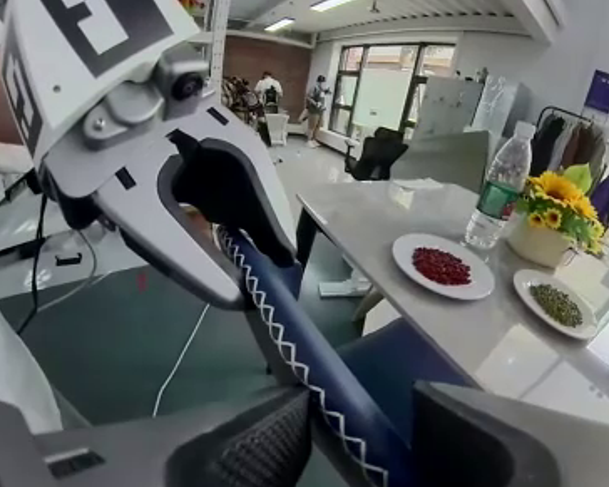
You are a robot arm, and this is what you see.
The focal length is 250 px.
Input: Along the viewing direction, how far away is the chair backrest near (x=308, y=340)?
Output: ~0.116 m
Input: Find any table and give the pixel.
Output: (x=559, y=375)
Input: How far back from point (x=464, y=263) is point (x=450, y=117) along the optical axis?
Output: ~2.439 m
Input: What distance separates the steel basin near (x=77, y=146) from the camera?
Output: No steel basin in view, so I can't say.
